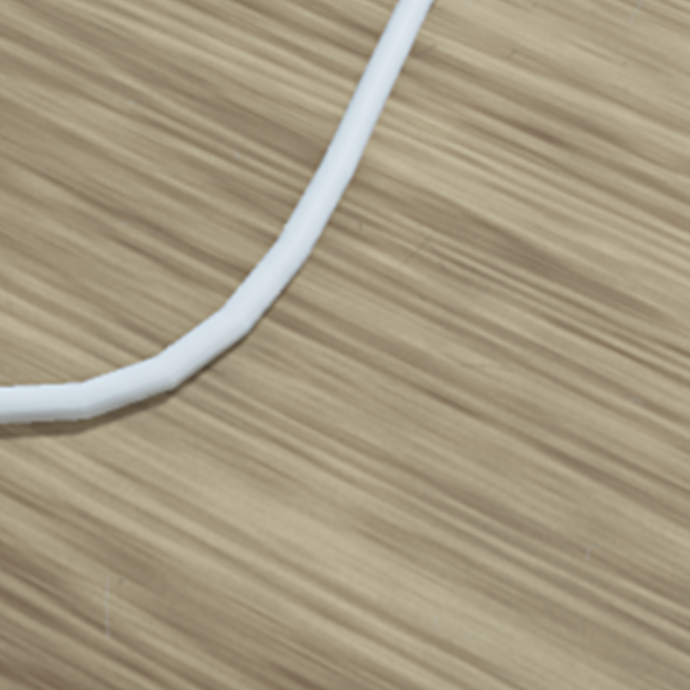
depth reading for point (551, 282) - 7 inches
depth reading for point (109, 505) - 7 inches
depth reading for point (587, 600) - 6 inches
